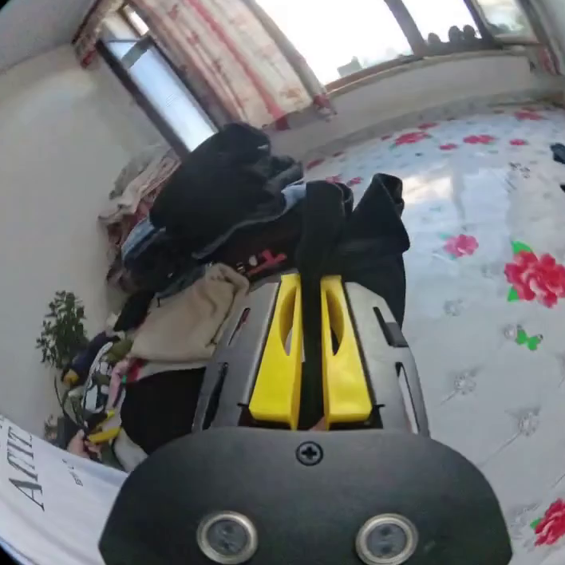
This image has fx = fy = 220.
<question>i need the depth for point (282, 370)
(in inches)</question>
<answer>2.8</answer>
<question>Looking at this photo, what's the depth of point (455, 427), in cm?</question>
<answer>20.5</answer>
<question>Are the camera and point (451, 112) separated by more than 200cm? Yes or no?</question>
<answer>no</answer>
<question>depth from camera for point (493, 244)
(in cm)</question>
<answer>33.4</answer>
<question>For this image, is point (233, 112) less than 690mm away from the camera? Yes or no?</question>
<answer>no</answer>
